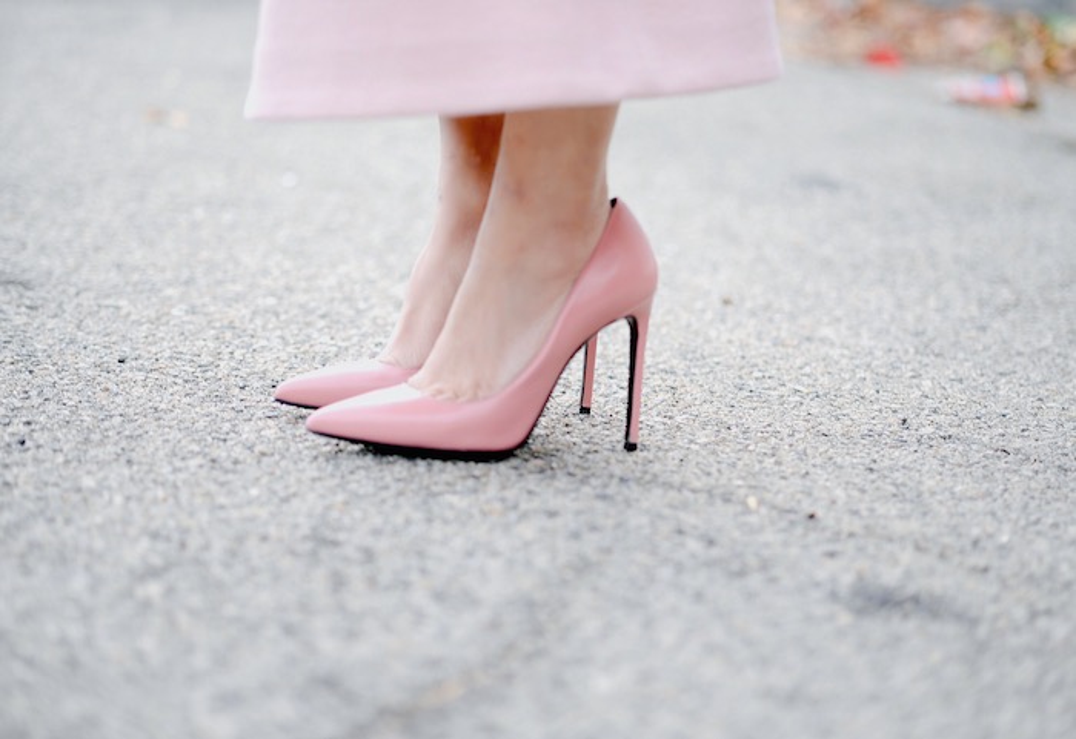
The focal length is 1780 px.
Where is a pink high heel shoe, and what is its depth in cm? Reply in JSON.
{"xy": [531, 391], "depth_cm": 115.2}
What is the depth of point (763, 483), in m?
1.163
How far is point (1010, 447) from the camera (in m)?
1.263
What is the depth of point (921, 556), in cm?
107.5
